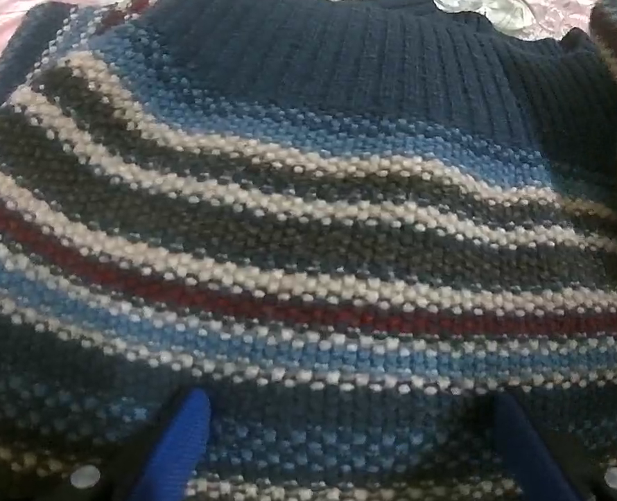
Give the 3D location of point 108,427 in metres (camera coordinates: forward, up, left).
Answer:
(0.092, -0.043, 0.051)

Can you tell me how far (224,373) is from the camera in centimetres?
10.3

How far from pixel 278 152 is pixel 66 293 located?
7.6cm

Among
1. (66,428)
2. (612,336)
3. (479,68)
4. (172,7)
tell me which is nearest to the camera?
(66,428)

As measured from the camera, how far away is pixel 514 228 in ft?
0.414

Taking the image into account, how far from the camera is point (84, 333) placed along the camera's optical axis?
3.96 inches

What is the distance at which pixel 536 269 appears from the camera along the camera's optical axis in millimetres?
120

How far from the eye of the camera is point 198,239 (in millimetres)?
119

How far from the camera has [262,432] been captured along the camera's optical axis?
9.7 cm

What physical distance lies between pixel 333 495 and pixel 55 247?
0.098m

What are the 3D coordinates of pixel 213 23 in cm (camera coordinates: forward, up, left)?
(14.5, 8.7, 3.8)

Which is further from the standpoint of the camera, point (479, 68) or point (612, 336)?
point (479, 68)

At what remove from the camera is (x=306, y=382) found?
0.339ft

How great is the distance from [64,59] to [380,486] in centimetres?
14.9

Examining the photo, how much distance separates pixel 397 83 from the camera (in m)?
0.151

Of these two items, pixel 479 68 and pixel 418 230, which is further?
pixel 479 68

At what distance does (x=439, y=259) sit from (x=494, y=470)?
6.3cm

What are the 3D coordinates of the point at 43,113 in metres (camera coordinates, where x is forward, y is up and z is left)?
(0.101, 0.040, 0.077)

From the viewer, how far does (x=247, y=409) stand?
0.099 m

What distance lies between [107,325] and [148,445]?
0.123 ft

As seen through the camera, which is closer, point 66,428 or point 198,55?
point 66,428

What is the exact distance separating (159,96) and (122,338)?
0.077 metres

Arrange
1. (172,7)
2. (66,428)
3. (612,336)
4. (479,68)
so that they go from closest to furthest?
(66,428)
(612,336)
(172,7)
(479,68)
